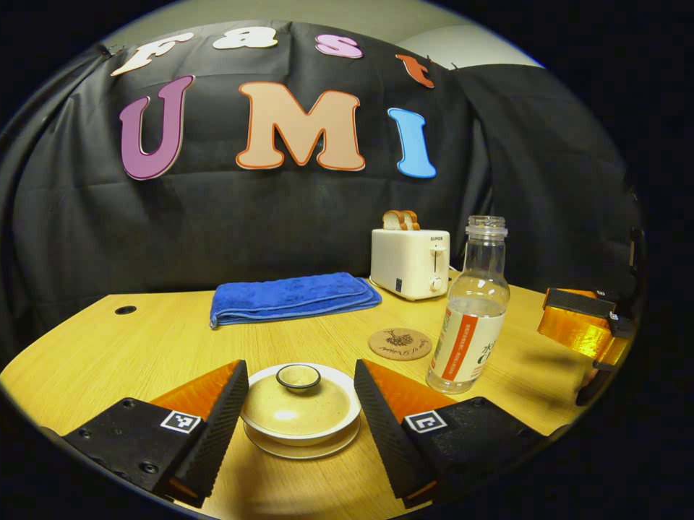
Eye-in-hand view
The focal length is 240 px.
Estimate how far from the lens the toaster located at (410, 263) is. Report lengths in centimeters. Write numbers in words. forty-five centimetres
Please compare the folded blue towel located at (290, 298) and the wooden table located at (144, 346) and say which is nearer to the camera. the wooden table
From where this photo was taken, how far away is the spot at (257, 255), in centimeters? Write numbers in words. fifty-four centimetres
